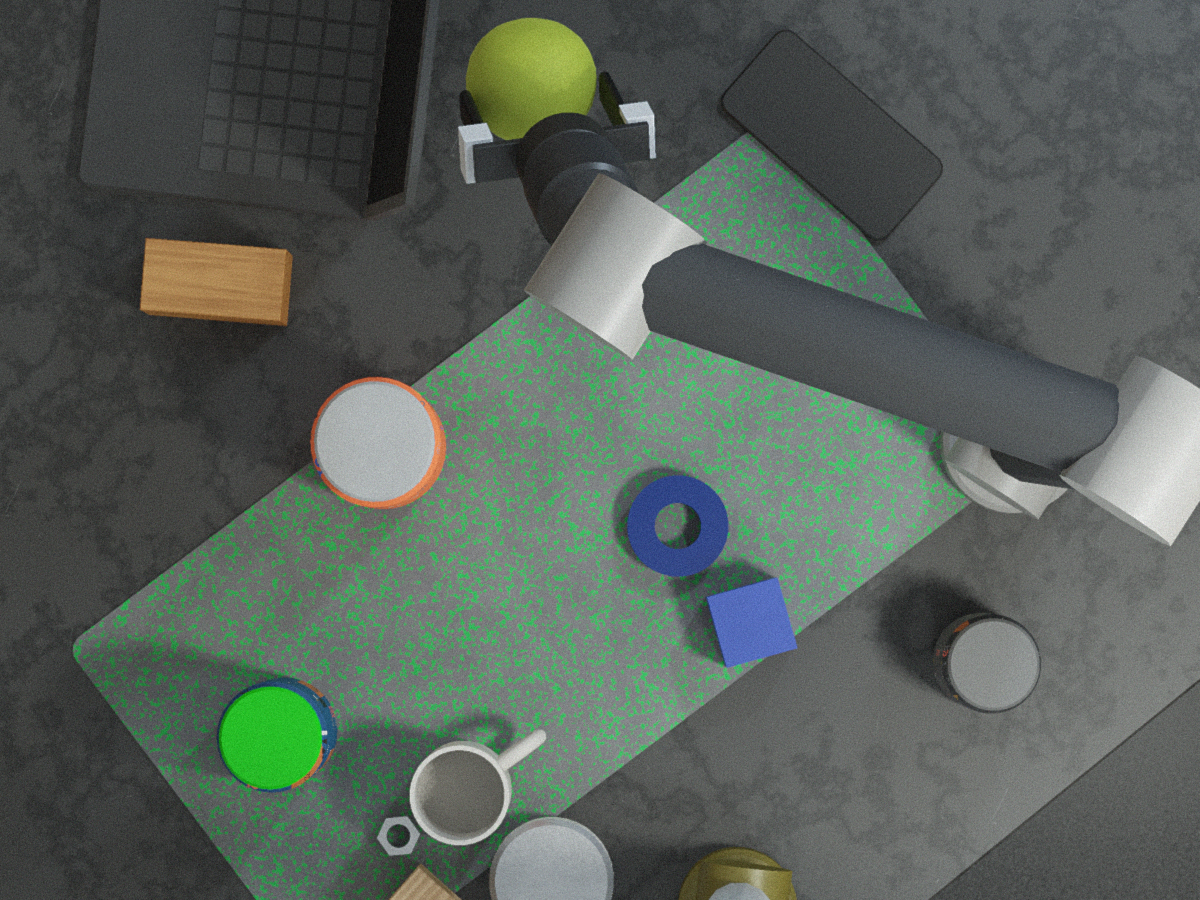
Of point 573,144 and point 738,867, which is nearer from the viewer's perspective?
point 573,144

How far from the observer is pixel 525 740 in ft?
10.30

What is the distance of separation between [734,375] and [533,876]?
1.221ft

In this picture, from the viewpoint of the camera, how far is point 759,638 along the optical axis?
3.16m

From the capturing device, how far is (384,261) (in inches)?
126.78

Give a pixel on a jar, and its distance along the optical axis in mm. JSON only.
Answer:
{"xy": [276, 734], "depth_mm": 3065}

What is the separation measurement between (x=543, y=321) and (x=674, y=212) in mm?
118

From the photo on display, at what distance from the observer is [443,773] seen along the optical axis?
3205 millimetres

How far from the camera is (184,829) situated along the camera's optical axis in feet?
10.53

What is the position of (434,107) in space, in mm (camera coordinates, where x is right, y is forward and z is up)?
(-115, 3223, 237)

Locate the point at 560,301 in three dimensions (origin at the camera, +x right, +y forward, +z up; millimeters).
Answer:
(-23, 2661, 85)

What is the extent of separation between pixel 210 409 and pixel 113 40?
26.4cm

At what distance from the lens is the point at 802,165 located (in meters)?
3.21

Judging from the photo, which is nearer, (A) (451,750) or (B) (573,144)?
(B) (573,144)

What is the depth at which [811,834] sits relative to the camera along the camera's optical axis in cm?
321.0

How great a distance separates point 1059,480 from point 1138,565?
0.38 m

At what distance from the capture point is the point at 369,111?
10.534 ft
